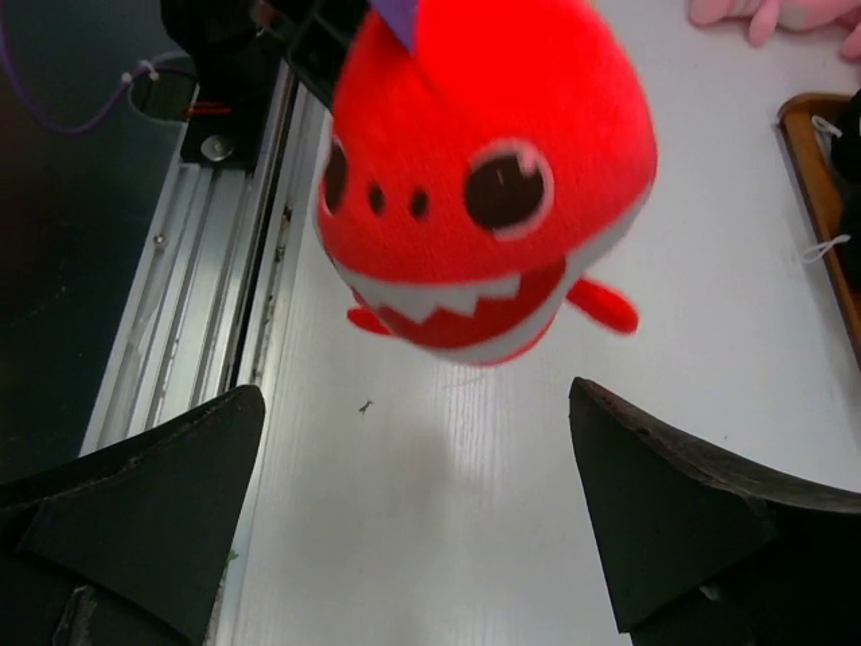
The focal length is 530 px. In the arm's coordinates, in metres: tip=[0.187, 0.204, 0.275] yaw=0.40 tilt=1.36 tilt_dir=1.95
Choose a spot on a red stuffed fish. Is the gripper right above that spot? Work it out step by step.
Red stuffed fish: at (491, 164)
Spot straight below the gripper: (393, 522)
Gap right in the picture ≈ 0.017 m
Gap up in the picture ≈ 0.049 m
Picture right, in the arm's axes = (cos(yaw), sin(yaw)) = (cos(0.40), sin(0.40)) = (0.921, 0.389)
Picture up, in the arm's axes = (-sin(yaw), cos(yaw)) = (-0.389, 0.921)
Move = gap right * picture right + gap up * picture up = 0.017 * (0.921, 0.389) + 0.049 * (-0.389, 0.921) = (-0.003, 0.052) m
Goal = tip + move = (0.187, 0.204) + (-0.003, 0.052) = (0.184, 0.256) m
Length of the move = sqrt((-0.003)^2 + 0.052^2) = 0.052 m
Lined up (within 0.02 m)? 0.052 >= 0.02, so no
